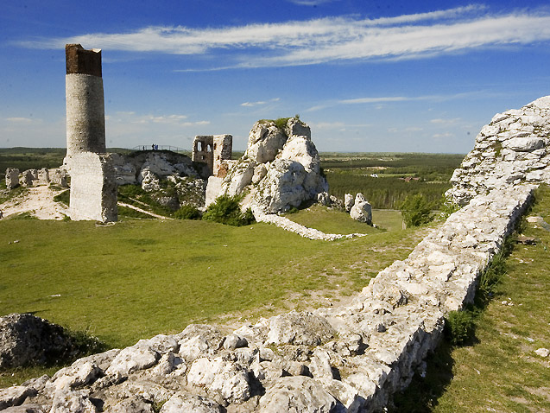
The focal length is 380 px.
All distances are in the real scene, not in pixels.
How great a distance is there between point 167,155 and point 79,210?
19894 mm

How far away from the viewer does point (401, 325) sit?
5404 millimetres

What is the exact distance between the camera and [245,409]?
3.51 m

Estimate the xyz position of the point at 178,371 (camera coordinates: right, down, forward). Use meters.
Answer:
(-1.06, 1.81, 4.10)

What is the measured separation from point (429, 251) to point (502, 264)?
1.68 meters

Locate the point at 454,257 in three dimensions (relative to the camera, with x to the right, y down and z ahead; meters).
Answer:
(3.87, 1.09, 8.22)

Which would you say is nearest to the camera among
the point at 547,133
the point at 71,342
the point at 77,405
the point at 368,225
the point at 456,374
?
the point at 77,405

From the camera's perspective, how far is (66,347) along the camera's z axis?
709 centimetres

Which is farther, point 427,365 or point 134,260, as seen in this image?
point 134,260

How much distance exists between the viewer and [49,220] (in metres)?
22.8

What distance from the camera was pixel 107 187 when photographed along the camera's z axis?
81.9ft

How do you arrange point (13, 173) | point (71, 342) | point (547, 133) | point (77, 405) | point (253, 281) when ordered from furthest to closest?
point (13, 173) > point (547, 133) > point (253, 281) > point (71, 342) > point (77, 405)

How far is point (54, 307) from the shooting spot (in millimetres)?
10651

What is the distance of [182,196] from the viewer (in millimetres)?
42582

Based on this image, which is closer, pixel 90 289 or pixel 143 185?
pixel 90 289

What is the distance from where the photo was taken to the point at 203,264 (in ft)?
50.3

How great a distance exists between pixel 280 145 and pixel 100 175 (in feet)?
50.5

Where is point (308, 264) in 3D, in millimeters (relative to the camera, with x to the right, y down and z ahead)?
(1168, 2030, 13166)

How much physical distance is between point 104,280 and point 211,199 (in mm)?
24164

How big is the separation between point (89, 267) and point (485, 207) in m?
14.7

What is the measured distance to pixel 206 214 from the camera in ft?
99.8

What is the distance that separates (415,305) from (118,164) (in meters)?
42.9

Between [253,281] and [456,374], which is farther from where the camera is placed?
[253,281]
